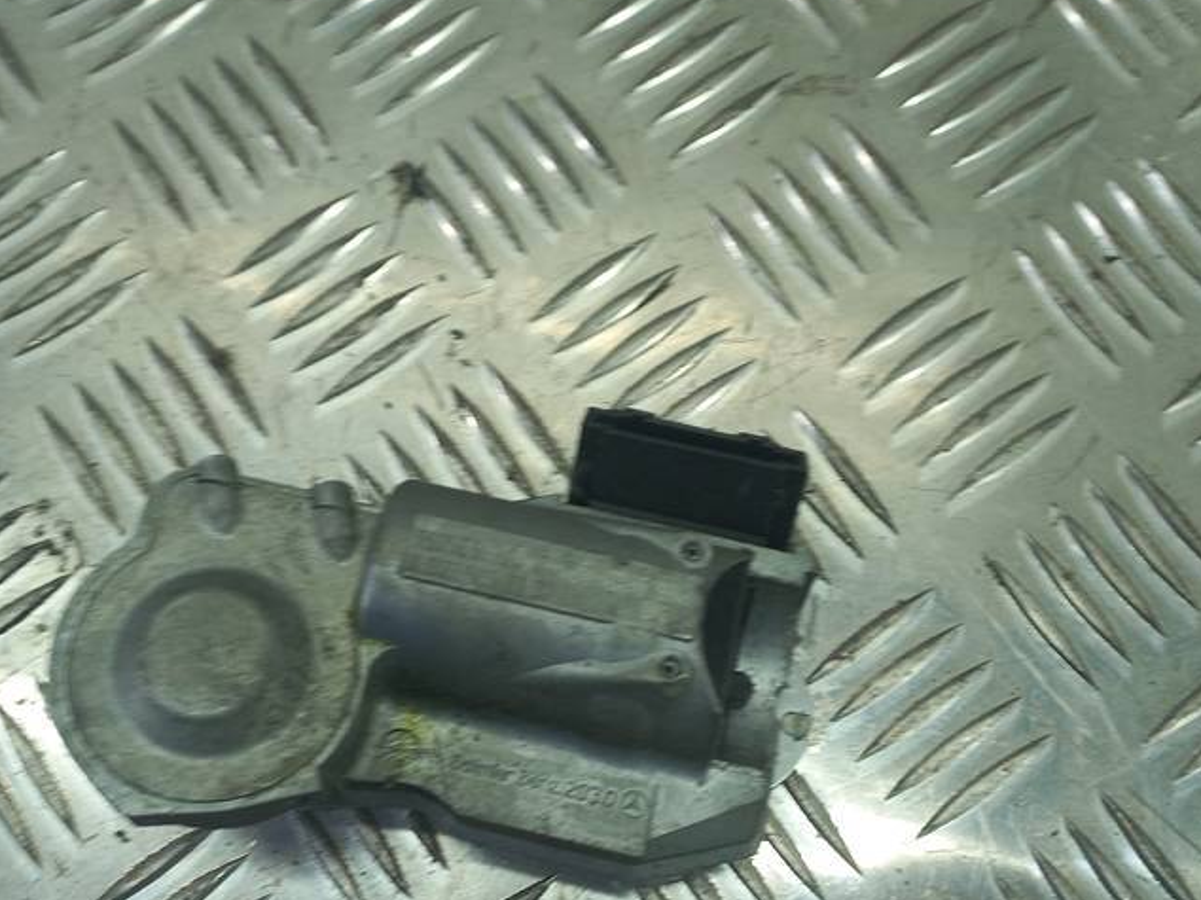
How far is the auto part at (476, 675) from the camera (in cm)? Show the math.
Opposite edges: (56, 626), (805, 713)
Actual size ≈ 12.0 cm
Size in pixels = √((805 − 56)² + (713 − 626)²) = 754 px
Focal length ≈ 1400 px
Depth = focal length × actual size / size in pixels = 1400 × 12.0 / 754 = 22.3 cm
